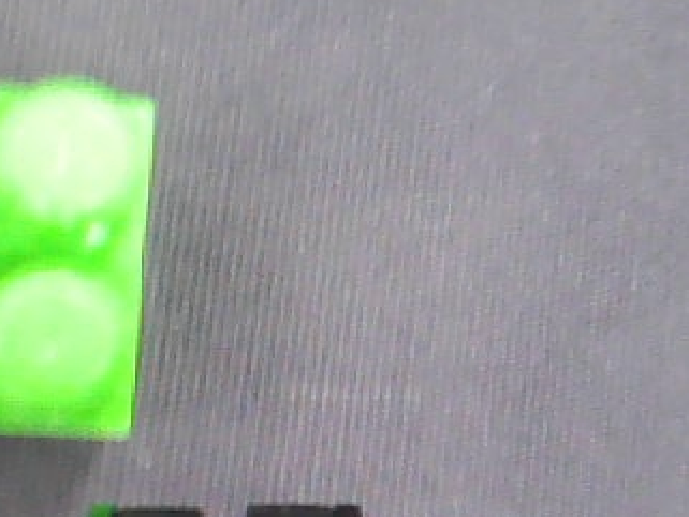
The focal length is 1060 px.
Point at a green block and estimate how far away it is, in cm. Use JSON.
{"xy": [65, 161], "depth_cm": 18.5}
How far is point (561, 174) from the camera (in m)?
0.254
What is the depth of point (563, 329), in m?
0.250
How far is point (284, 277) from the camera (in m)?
0.237
